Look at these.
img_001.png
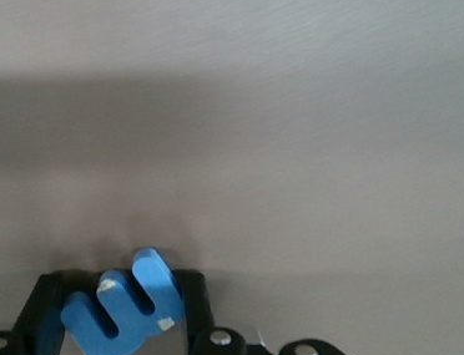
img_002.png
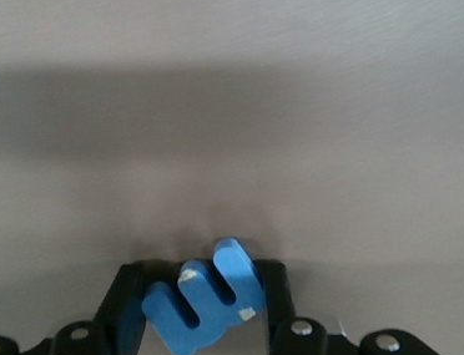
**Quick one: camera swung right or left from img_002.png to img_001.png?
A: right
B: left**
A

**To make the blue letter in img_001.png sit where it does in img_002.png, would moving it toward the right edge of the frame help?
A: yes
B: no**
A

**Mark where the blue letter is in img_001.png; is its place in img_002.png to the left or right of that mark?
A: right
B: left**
A

